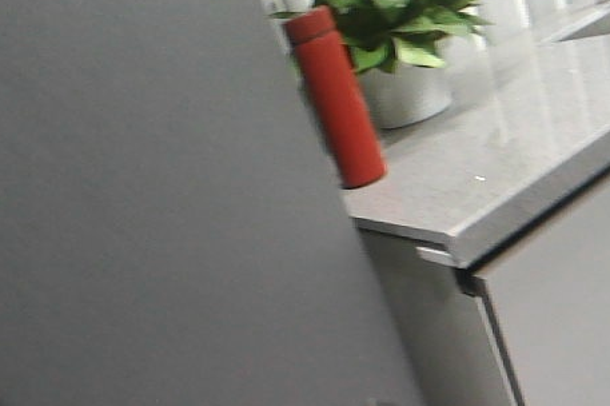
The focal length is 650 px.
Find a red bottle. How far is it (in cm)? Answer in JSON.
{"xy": [341, 96], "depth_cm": 86.0}
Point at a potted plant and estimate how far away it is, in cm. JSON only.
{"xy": [394, 15], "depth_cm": 96.0}
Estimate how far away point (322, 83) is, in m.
0.85
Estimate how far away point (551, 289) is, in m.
0.78
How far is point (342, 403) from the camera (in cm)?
59.5
